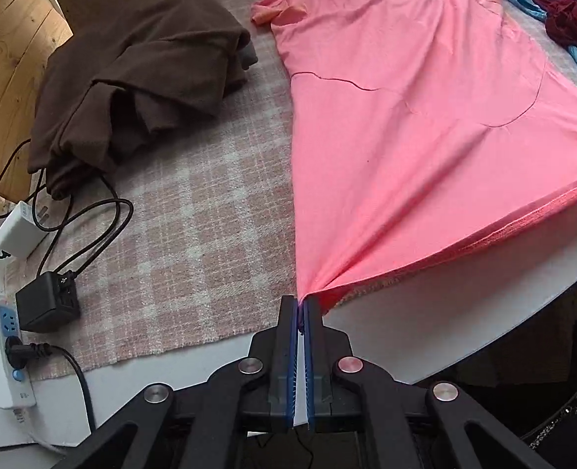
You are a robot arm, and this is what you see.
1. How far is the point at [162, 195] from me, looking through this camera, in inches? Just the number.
10
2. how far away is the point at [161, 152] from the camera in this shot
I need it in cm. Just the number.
26
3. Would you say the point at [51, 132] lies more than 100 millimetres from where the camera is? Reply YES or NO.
YES
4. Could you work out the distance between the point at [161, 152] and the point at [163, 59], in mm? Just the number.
88
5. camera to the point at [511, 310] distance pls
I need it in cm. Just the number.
19
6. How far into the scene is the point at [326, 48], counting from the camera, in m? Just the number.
0.28
